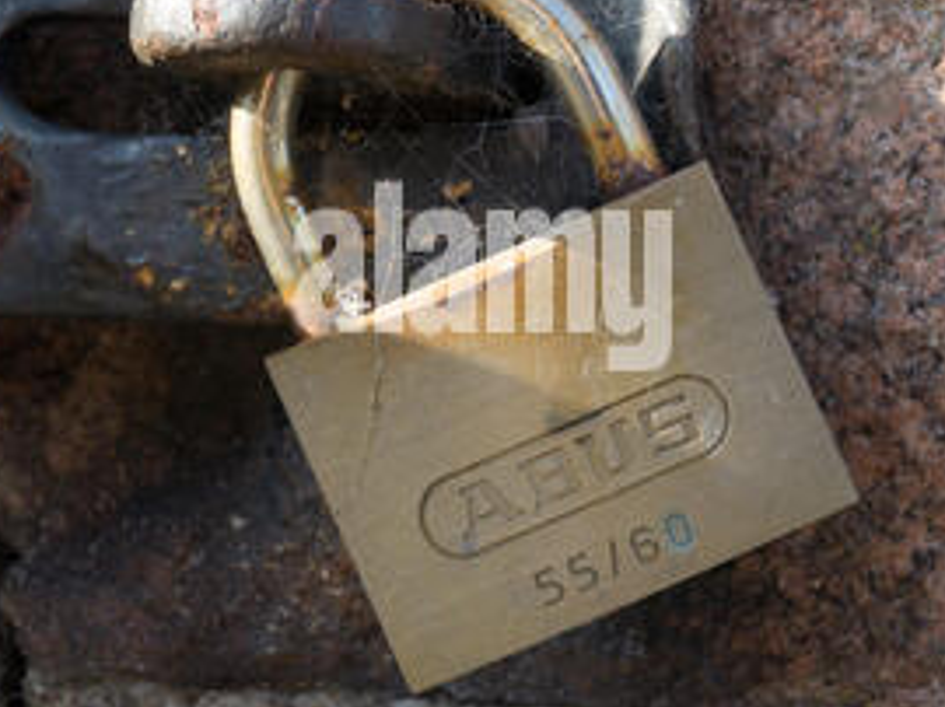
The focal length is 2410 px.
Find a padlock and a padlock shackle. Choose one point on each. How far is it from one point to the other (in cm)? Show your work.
Padlock: at (540, 386), depth: about 29.9 cm
Padlock shackle: at (516, 15), depth: about 29.5 cm
Difference in the image plane: about 4.6 cm
Depth difference = 29.9 - 29.5 = 0.4 cm
Straight-line distance = sqrt(difference in the image plane^2 + depth difference^2) = sqrt(4.6^2 + 0.4^2) = 4.6 cm
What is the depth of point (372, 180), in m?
0.313
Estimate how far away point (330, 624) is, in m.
0.339
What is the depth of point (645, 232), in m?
0.294
